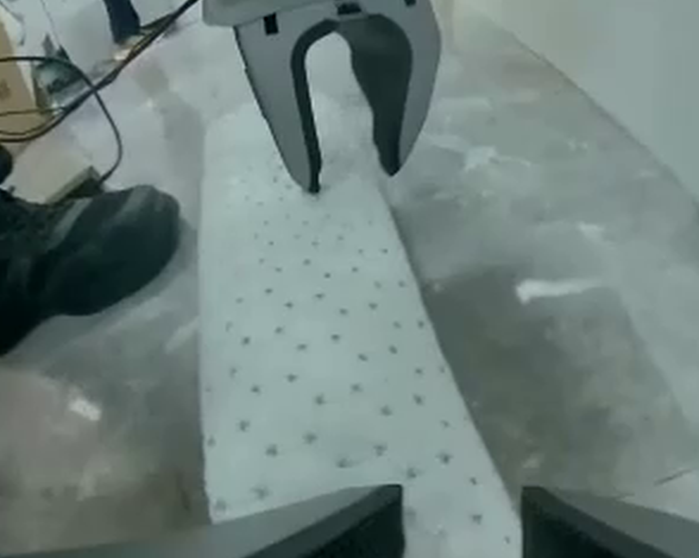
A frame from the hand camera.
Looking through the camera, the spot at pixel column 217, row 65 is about 81.3 centimeters away.
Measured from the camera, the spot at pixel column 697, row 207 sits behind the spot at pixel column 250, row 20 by 3.3 centimeters.
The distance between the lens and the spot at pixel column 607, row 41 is 26.5 centimeters.
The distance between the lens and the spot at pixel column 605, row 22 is 26.0 centimeters.
